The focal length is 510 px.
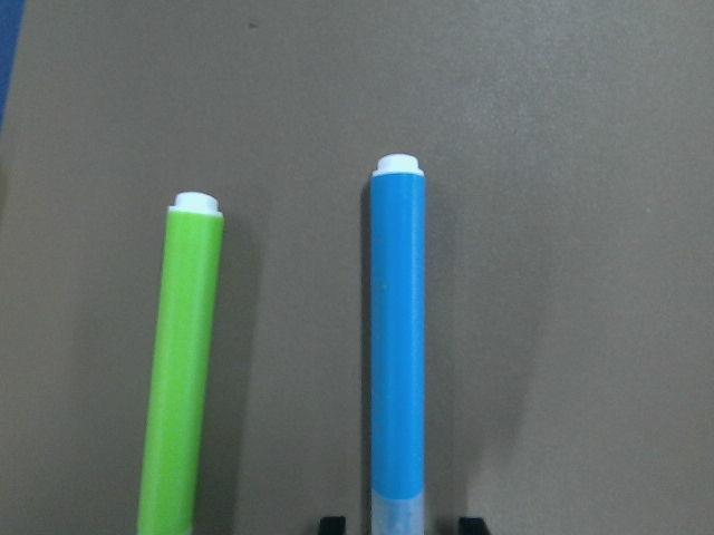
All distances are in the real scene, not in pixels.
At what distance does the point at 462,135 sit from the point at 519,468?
0.345 feet

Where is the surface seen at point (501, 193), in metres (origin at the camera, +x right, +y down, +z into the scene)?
(0.045, -0.023, 0.160)

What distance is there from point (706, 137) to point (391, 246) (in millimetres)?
107

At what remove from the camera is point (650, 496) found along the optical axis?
0.16 m

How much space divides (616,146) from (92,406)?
0.18m

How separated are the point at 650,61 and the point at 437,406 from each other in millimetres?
127

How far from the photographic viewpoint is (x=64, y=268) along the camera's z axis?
0.16 meters

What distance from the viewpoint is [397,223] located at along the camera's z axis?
149mm

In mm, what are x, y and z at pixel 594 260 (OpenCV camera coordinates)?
(74, -2, 161)

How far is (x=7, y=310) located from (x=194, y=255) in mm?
65

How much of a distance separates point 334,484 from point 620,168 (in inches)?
5.22

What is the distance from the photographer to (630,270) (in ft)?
0.53

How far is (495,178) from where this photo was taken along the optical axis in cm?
16.0

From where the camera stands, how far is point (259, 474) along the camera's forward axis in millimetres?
158

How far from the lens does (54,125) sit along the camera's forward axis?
157mm

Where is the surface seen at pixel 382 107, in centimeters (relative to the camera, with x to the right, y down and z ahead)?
(0.8, -4.9, 16.0)

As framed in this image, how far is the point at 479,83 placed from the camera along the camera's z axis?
0.16 meters

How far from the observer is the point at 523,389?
0.16 metres
